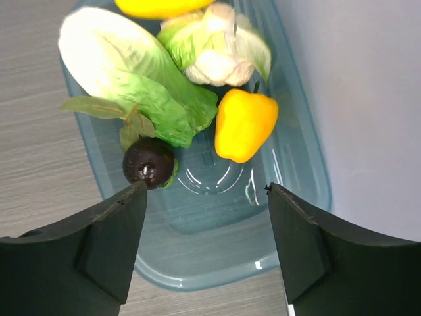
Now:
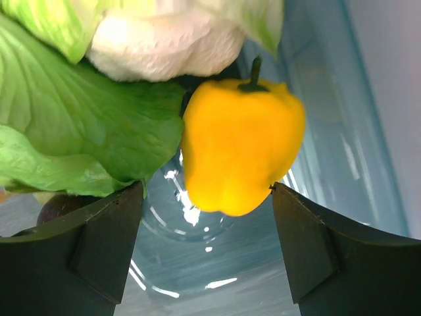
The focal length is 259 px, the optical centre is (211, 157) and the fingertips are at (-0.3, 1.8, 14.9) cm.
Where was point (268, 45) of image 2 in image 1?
[263, 75]
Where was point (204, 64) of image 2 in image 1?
[235, 79]
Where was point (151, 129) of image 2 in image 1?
[204, 107]
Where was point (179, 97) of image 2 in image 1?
[217, 96]
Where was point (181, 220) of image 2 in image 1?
[201, 177]
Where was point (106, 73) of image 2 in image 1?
[191, 77]
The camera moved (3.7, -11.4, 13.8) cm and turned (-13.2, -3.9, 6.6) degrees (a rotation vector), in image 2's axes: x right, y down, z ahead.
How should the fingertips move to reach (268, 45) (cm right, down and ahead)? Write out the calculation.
In image 1: (263, 75)
Lens distortion: small
Without the rotation = (263, 75) rotated by (13.2, 3.9, -6.6) degrees = (274, -7)
Shift in y = -7 − 45 = -52 px
Pixels from centre = -7 − 157 = -164 px
Depth = (focal length × move down − pixels from centre × move ahead) / shift = (259 × (-11.4) − (-164) × 13.8) / (-52) = (-2952.6 − (-2263.2)) / (-52) = -689.4 / (-52) = 13.3 cm
Right of the camera = (x − centre x) × depth / focal length = (268 − 211) × 13.3 / 259 = 2.9 cm
Down from the camera = (y − centre y) × depth / focal length = (45 − 157) × 13.3 / 259 = -5.8 cm
From the fingertips = (right, down, depth) − fingertips = (2.9, -5.8, 13.3) − (-0.3, 1.8, 14.9) = (3.2, -7.6, -1.6) cm
Between the fingers? no
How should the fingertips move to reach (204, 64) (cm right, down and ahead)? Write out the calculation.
In image 1: (235, 79)
Lens distortion: small
Without the rotation = (235, 79) rotated by (13.2, 3.9, -6.6) degrees = (243, 3)
Shift in y = 3 − 64 = -61 px
Pixels from centre = 3 − 157 = -154 px
Depth = (focal length × move down − pixels from centre × move ahead) / shift = (259 × (-11.4) − (-154) × 13.8) / (-61) = (-2952.6 − (-2125.2)) / (-61) = -827.4 / (-61) = 13.6 cm
Right of the camera = (x − centre x) × depth / focal length = (204 − 211) × 13.6 / 259 = -0.4 cm
Down from the camera = (y − centre y) × depth / focal length = (64 − 157) × 13.6 / 259 = -4.9 cm
From the fingertips = (right, down, depth) − fingertips = (-0.4, -4.9, 13.6) − (-0.3, 1.8, 14.9) = (-0.1, -6.7, -1.3) cm
Between the fingers? no
